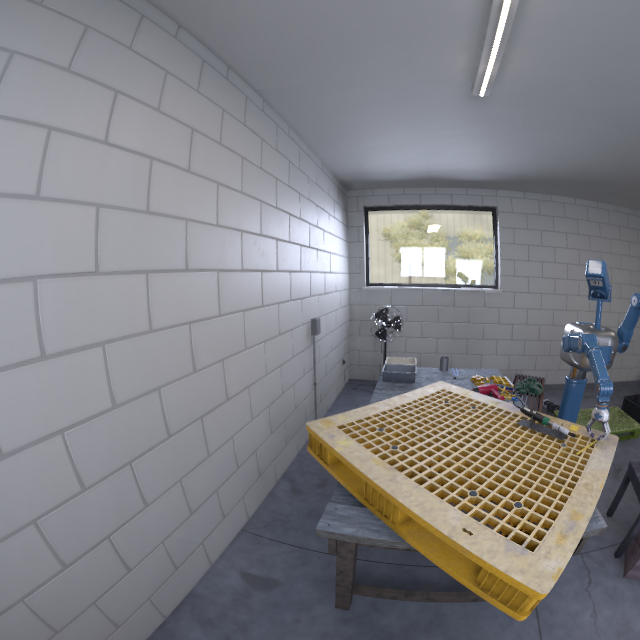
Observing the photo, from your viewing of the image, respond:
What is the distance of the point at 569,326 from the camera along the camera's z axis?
146.2 cm

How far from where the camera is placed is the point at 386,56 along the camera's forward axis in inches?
45.89

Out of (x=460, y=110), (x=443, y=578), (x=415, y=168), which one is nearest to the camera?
(x=443, y=578)

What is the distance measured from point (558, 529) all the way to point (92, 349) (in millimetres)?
1502

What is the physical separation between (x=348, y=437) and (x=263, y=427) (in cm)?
84.6

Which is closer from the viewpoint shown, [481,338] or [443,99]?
[443,99]

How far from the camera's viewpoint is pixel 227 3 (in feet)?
2.359

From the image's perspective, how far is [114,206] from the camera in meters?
0.784

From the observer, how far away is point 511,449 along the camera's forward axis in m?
0.979

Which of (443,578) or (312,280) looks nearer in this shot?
(443,578)

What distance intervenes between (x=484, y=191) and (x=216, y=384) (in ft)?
13.327

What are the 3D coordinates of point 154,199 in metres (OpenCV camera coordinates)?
(-0.634, -0.461, 0.953)

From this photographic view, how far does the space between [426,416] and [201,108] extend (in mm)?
1885

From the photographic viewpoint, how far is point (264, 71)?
4.293 ft

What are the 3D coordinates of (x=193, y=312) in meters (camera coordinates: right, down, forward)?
(-0.556, -0.033, 1.228)

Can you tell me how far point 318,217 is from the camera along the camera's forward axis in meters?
2.840

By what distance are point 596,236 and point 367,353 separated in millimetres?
4062

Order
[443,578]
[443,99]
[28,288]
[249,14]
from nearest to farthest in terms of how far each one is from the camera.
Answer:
[28,288]
[249,14]
[443,578]
[443,99]

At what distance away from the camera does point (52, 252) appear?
0.585 m

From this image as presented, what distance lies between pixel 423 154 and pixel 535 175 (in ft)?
4.928

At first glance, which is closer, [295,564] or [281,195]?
[295,564]

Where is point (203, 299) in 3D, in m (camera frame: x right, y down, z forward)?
(-0.535, -0.094, 1.292)

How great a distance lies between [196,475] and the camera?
1.197 meters
